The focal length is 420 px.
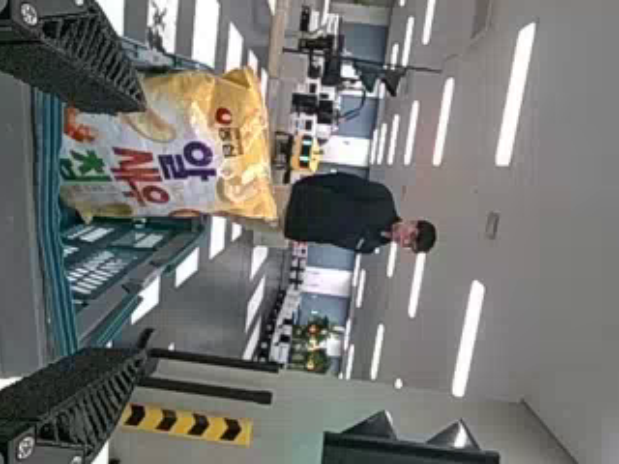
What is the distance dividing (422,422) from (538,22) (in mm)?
3413

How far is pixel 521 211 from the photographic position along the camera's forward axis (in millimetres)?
3530

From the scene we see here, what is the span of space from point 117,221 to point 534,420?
3212 mm

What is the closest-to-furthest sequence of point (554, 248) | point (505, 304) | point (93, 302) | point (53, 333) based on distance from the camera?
1. point (53, 333)
2. point (93, 302)
3. point (554, 248)
4. point (505, 304)

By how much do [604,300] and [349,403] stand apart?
1.661 meters

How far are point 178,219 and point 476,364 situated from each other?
13.406 feet

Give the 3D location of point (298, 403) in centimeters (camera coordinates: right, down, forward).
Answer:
(-7.2, 112.9, 276.0)

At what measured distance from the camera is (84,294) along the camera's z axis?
325 millimetres

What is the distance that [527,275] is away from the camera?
129.98 inches

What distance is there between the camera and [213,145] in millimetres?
384

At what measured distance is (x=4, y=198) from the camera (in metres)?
0.205

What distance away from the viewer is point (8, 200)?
0.205 meters

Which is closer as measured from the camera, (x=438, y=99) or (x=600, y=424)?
(x=600, y=424)

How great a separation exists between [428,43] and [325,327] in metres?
6.879

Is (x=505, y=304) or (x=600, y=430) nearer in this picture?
(x=600, y=430)

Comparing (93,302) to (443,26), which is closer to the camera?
(93,302)

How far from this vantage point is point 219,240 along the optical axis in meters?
4.419

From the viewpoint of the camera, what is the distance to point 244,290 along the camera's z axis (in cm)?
642.1

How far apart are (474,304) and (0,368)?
4.393m

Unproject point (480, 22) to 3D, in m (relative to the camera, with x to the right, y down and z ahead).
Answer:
(2.049, -2.522, 5.031)

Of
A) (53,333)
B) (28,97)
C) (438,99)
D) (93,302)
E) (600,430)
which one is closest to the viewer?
(28,97)

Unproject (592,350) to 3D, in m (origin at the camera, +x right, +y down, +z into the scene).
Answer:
(1.636, 0.689, 2.444)

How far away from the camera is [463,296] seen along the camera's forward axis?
14.931 feet
